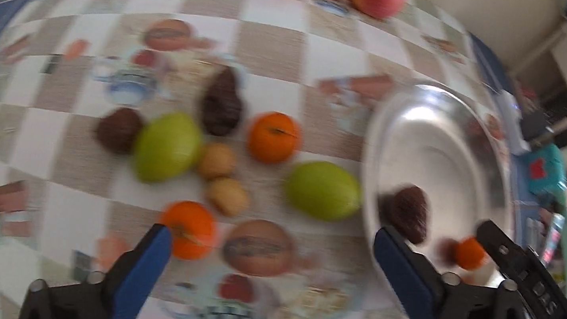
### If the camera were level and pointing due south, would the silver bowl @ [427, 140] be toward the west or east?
West.

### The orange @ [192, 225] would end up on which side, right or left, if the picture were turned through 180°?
Right.

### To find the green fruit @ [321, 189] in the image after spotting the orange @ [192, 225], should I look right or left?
Right.

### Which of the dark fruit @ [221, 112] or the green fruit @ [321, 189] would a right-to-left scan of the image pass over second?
The dark fruit.

